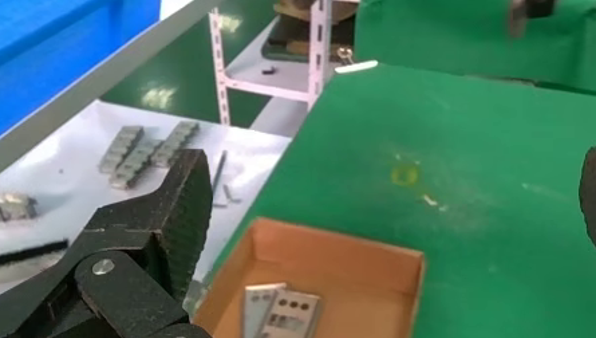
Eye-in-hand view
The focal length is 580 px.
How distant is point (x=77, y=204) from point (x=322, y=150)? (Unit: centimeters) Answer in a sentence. As the crow flies, point (x=322, y=150) to point (x=77, y=204) is 37.2cm.
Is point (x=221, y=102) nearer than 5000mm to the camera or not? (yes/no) yes
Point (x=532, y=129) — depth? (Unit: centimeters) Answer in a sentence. From the lens, point (x=532, y=129) is about 81.7cm away.
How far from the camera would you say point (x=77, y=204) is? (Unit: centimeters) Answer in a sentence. Relative to the camera, point (x=77, y=204) sits at a depth of 88.2cm.
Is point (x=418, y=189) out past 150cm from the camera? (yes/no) no
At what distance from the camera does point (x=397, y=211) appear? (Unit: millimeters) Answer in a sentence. Point (x=397, y=211) lies at roughly 687mm from the camera.
